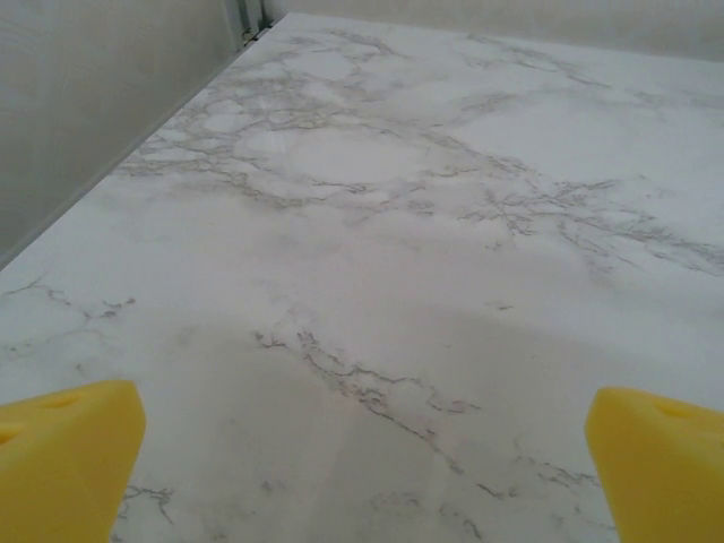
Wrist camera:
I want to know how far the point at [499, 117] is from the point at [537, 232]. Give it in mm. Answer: ~108 mm
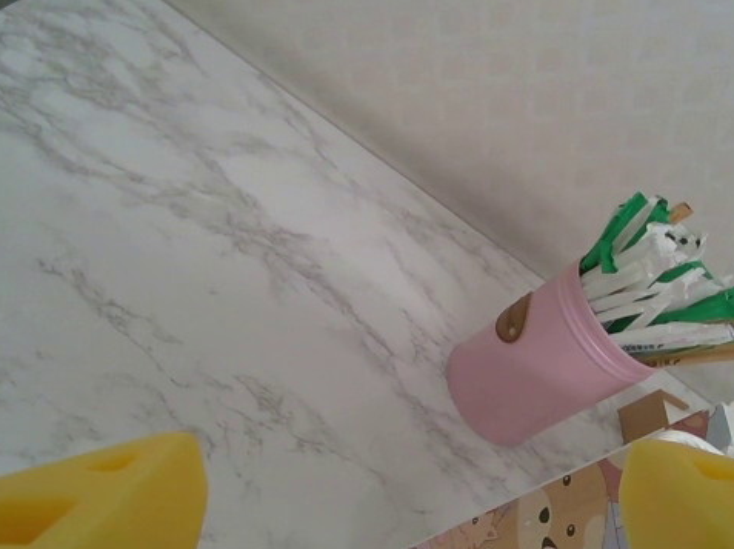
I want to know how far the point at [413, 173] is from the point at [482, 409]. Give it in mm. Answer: ~295 mm
